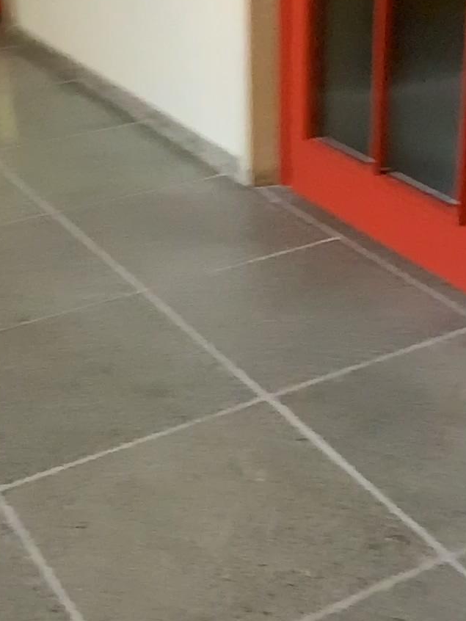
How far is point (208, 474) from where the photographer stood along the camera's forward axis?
2566 millimetres

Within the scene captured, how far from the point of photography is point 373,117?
3.40 meters

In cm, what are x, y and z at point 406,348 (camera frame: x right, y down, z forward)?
(45, 10, 303)

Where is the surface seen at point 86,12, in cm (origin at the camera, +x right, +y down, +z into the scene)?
(-62, -125, 488)

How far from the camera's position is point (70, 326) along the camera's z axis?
3.17 metres

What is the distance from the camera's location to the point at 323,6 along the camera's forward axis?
11.5ft

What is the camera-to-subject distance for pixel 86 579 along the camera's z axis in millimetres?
2271

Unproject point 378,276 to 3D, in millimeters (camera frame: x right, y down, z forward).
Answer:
(423, -99, 3400)

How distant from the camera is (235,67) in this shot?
3921 mm

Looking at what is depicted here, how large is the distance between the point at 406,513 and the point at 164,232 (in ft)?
5.08

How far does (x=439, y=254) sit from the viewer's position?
3.30 meters

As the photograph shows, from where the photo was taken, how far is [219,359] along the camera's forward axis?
9.83 feet

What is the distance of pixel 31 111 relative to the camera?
4826 mm
